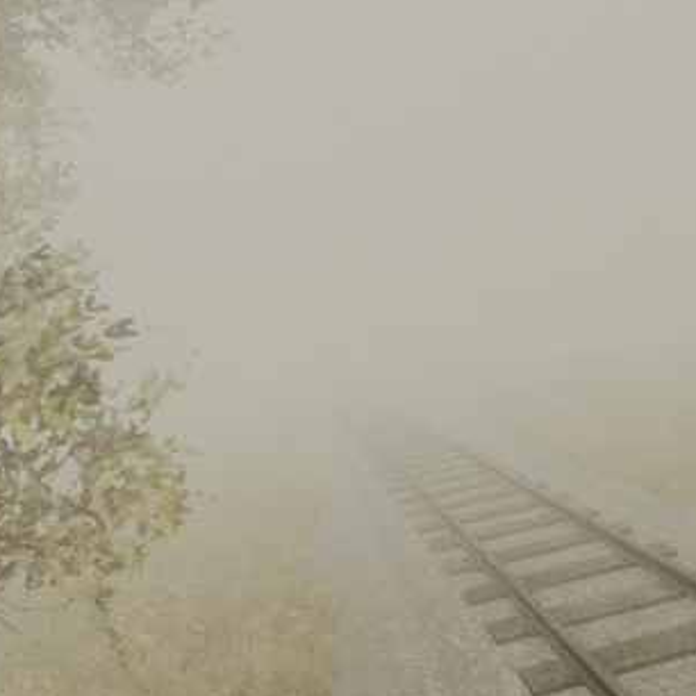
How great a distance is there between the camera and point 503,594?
780 cm

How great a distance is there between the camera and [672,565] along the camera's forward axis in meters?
7.11

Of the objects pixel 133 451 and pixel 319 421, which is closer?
pixel 133 451

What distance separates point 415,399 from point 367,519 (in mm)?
22138

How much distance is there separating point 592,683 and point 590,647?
2.64ft

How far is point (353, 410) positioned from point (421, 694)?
2665cm

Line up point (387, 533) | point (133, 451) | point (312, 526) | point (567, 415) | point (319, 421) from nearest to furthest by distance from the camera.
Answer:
point (133, 451), point (387, 533), point (312, 526), point (567, 415), point (319, 421)

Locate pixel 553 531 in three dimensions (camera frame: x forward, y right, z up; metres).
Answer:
(9.80, 2.89, -2.55)

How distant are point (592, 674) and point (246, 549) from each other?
8.40 meters

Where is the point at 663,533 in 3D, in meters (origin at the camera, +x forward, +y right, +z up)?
(8.88, 4.06, -2.39)

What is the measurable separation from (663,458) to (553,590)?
6895 mm

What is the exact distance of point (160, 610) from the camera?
21.2 ft

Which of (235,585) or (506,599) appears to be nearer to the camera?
(506,599)

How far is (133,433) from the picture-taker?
5891 millimetres

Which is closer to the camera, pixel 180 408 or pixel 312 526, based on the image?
pixel 312 526

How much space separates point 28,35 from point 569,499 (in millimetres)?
9439

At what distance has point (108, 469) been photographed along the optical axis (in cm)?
639

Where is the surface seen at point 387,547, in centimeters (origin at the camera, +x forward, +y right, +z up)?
(1105, 67, -303)

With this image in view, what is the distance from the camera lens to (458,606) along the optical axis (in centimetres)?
787

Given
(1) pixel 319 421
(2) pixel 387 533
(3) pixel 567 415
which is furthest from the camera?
(1) pixel 319 421

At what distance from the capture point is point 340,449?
2243 cm
